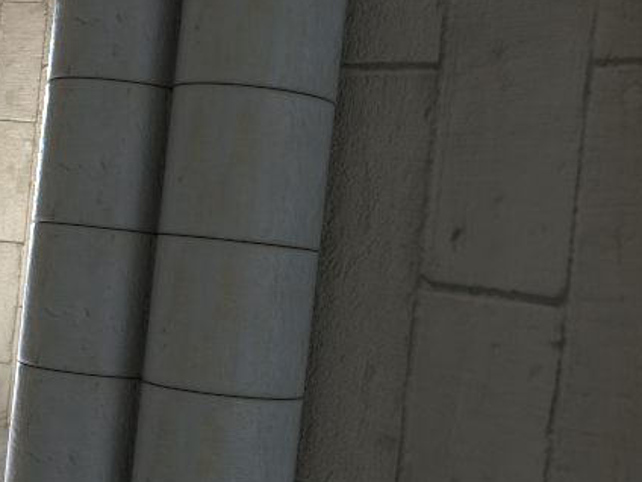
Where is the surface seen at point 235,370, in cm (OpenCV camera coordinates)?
(-13, 19, 200)

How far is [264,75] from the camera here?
6.60ft

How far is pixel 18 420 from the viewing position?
6.98ft

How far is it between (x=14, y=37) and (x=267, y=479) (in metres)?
5.90

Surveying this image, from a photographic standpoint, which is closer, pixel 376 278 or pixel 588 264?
pixel 588 264

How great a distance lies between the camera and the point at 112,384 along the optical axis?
82.3 inches

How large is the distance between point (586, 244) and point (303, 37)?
52cm

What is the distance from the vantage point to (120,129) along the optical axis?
6.86 feet

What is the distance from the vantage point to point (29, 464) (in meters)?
2.10

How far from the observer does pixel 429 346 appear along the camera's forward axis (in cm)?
205

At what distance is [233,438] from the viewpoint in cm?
200

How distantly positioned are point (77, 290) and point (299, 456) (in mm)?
453

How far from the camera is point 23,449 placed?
2109 millimetres

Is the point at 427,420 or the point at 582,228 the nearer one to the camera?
the point at 582,228

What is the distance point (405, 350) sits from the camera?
208cm

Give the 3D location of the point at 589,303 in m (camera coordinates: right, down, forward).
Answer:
(0.37, 0.09, 1.90)

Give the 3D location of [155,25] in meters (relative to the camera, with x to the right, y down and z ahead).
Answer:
(-0.26, -0.34, 2.11)

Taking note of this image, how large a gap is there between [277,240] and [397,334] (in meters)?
0.24

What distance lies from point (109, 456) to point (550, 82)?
0.88m

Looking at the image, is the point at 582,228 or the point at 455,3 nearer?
the point at 582,228

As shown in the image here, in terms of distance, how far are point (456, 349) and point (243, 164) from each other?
0.42 metres
